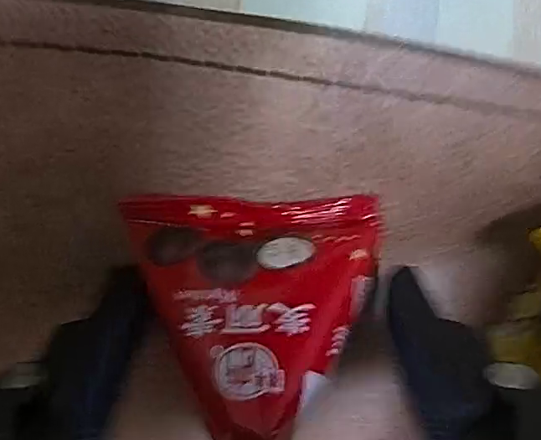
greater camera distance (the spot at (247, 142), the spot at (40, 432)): spot at (247, 142)
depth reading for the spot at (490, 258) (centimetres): 13
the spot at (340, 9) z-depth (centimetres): 10
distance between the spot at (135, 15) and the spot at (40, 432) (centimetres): 8
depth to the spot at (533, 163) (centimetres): 13
